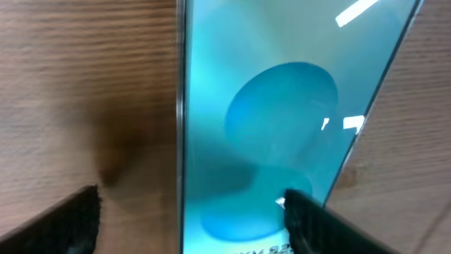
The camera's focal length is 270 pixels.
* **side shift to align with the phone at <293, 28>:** Right: 3 cm.
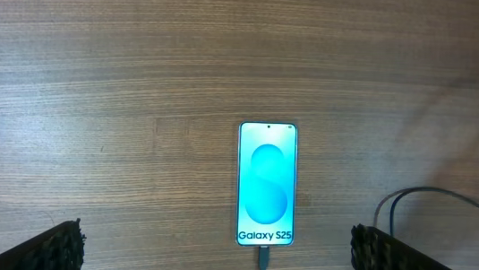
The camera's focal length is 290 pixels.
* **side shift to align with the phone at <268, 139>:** Right: 5 cm.
